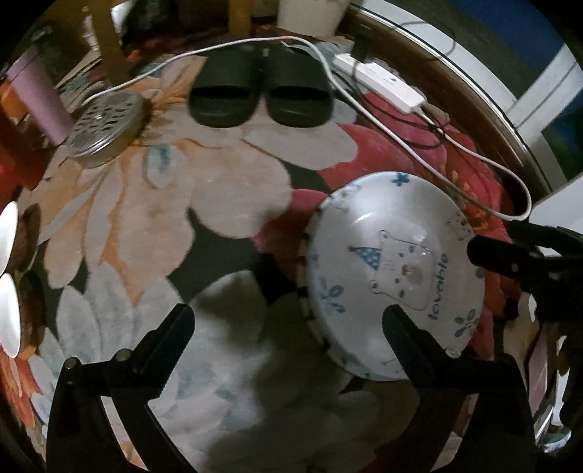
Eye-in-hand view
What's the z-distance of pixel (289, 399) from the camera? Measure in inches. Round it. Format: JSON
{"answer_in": 7}
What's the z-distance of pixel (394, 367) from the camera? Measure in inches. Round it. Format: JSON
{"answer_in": 5}
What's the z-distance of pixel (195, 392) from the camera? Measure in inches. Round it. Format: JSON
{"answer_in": 6}
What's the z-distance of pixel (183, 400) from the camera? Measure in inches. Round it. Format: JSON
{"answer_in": 6}
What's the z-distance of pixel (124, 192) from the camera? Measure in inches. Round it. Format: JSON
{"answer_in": 8}
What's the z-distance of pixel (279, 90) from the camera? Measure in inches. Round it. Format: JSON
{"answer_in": 10}
